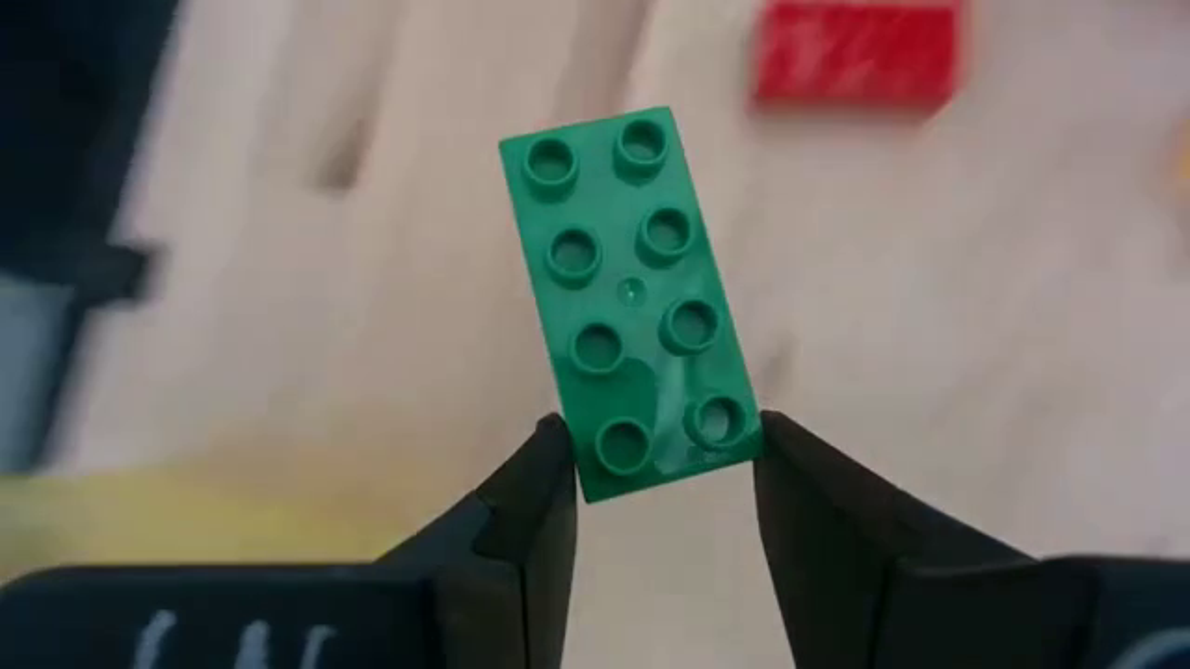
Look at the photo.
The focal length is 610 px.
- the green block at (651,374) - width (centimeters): 3.2
